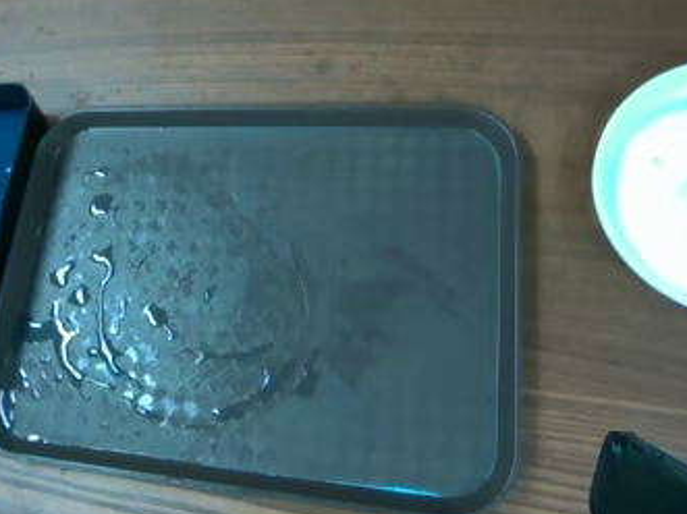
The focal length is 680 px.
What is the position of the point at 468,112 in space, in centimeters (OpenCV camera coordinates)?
(9.4, -11.1, 52.4)

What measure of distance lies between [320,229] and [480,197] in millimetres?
122

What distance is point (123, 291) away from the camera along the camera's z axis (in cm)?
53.0

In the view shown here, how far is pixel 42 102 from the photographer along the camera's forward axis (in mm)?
599

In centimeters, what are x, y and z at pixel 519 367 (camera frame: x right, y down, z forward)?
(11.7, 7.4, 47.6)

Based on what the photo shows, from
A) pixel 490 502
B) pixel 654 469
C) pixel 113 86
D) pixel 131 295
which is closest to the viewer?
pixel 654 469

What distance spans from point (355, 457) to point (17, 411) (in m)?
0.268

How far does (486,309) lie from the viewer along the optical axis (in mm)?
490

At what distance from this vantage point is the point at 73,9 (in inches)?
24.70

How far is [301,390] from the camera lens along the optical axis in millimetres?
490

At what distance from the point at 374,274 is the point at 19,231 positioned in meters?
0.302

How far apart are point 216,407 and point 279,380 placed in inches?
1.98

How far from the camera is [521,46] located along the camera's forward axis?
0.548m

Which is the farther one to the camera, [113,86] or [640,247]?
[113,86]

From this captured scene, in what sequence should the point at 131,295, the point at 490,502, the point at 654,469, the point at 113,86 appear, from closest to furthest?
the point at 654,469, the point at 490,502, the point at 131,295, the point at 113,86

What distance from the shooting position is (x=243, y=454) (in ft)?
1.583

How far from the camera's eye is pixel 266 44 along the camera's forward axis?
58.3 cm

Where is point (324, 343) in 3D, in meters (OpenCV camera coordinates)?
(-0.015, 0.062, 0.498)

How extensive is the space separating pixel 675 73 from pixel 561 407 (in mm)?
245

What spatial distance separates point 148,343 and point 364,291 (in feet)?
0.563

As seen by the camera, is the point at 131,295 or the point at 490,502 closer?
the point at 490,502

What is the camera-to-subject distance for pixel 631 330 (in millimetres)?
475

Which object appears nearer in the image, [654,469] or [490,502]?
[654,469]
